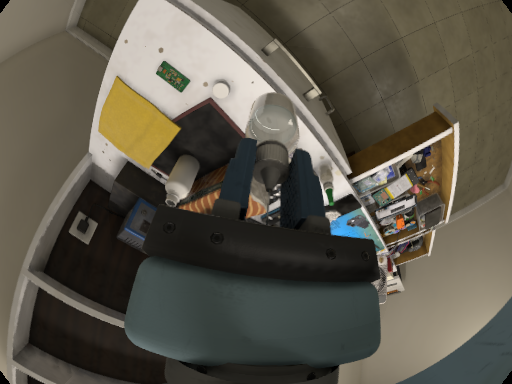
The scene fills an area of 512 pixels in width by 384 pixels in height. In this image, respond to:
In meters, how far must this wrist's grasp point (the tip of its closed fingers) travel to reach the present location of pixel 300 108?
0.230

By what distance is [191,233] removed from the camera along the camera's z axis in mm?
62

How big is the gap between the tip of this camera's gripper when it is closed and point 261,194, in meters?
0.243

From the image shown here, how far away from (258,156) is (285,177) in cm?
2.2

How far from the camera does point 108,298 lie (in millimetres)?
404

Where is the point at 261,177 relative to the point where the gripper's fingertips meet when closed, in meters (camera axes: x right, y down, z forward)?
(-0.006, 0.010, -0.009)

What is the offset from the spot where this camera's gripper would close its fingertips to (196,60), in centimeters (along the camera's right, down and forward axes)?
(-10.2, -18.5, 10.2)

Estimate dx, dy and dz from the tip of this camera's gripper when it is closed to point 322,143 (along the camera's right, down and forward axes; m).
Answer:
(0.122, -0.077, 0.219)

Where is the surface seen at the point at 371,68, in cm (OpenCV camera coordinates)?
(63.6, -68.0, 73.9)

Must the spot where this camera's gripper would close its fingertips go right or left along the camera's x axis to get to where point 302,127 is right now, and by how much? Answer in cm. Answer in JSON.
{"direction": "right", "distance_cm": 7.2}

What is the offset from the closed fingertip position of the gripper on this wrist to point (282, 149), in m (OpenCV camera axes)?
(0.008, -0.009, -0.008)

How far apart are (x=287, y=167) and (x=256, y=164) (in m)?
0.020

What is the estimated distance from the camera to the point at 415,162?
423mm

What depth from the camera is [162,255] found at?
5.5 cm

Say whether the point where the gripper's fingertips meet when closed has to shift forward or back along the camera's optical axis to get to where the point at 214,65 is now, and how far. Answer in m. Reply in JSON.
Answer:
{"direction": "forward", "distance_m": 0.109}

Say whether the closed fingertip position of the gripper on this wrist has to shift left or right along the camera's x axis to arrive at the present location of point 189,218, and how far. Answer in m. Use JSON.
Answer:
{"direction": "left", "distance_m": 0.034}

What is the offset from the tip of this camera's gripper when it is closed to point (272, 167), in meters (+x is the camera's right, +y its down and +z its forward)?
(0.000, 0.004, -0.014)

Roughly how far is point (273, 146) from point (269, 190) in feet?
0.100

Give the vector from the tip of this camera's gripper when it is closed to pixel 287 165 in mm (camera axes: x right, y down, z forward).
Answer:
(10, 2, -12)

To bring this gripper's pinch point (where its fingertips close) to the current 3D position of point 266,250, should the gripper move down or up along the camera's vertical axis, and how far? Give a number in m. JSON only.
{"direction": "down", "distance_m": 0.039}
